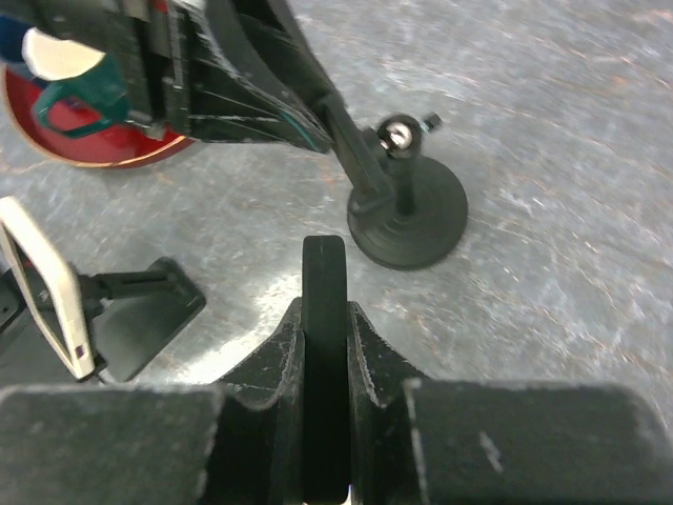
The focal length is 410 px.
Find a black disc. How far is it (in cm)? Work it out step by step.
Position in the image: (403, 242)
Opposite edges: (368, 257), (462, 185)
Apparent span = sqrt((462 - 368)**2 + (257 - 185)**2) = 118 px
Actual span ~ 11.2 cm
Depth = focal length * actual span / apparent span = 410 * 11.2 / 118 = 38.9 cm
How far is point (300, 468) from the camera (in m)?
0.09
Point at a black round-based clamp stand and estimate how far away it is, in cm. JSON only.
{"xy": [426, 225], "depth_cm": 38.1}
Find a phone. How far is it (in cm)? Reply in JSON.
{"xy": [45, 278], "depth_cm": 22.7}
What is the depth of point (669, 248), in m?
0.36
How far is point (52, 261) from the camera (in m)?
0.23
